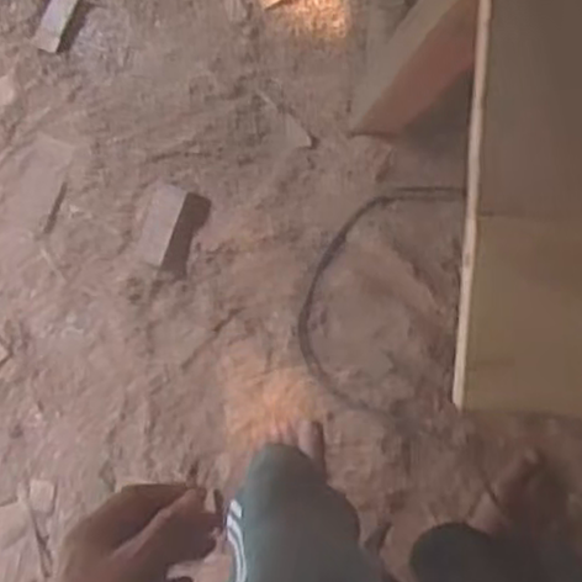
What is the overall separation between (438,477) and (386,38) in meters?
0.585

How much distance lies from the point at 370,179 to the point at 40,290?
460mm

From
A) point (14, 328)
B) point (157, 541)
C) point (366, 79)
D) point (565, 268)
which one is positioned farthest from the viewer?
point (14, 328)

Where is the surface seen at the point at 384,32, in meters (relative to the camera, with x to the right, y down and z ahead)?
(0.102, -0.284, 0.989)

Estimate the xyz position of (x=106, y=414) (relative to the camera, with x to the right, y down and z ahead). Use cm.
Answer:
(-24.5, 16.4, 123.7)

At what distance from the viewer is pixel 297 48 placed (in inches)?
45.48

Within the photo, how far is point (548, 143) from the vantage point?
45.1 cm

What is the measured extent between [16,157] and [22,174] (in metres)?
0.024

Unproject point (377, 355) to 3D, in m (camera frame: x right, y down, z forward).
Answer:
(0.116, 0.086, 1.218)

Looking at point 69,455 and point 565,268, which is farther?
point 69,455

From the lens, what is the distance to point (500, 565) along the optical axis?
0.843 m

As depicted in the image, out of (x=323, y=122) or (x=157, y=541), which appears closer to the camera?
(x=157, y=541)

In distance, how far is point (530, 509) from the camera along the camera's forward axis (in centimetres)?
120.6

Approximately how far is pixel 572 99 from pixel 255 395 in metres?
0.836

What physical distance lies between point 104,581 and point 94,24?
2.751ft

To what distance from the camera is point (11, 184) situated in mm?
1204

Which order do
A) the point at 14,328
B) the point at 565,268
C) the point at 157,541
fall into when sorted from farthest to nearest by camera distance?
1. the point at 14,328
2. the point at 157,541
3. the point at 565,268

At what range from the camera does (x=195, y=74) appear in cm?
116.9

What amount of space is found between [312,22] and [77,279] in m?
0.456

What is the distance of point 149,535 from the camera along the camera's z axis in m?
0.524

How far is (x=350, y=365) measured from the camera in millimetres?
1221

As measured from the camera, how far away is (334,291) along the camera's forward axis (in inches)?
47.94

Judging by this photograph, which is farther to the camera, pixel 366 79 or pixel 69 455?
pixel 69 455
